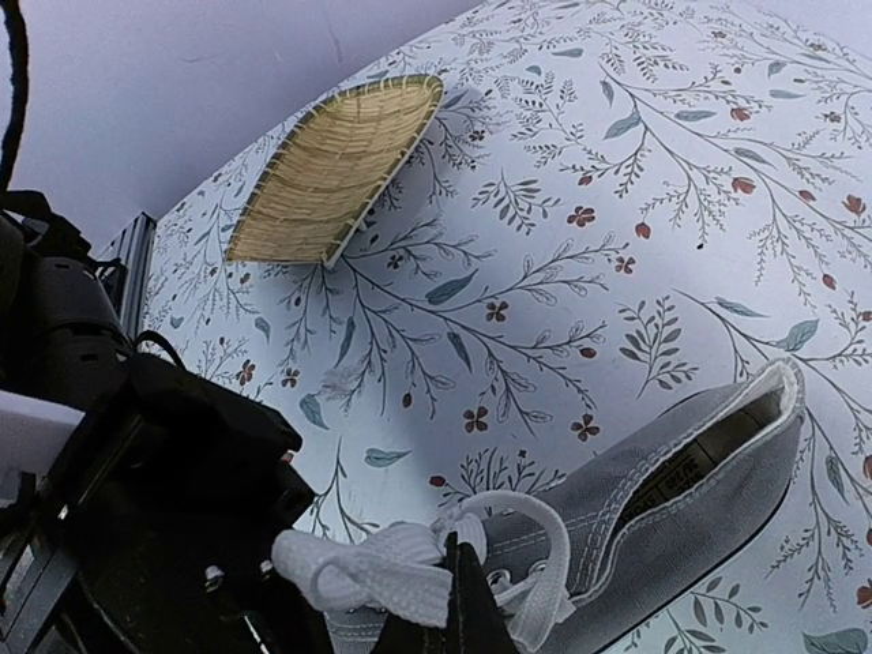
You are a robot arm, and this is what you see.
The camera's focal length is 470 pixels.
If I draw an arrow from the gripper to the grey shoe, does it point left or right? Answer: Right.
If you faced the camera, which of your ears, right or left, would be nearer to the grey shoe? Answer: Left.
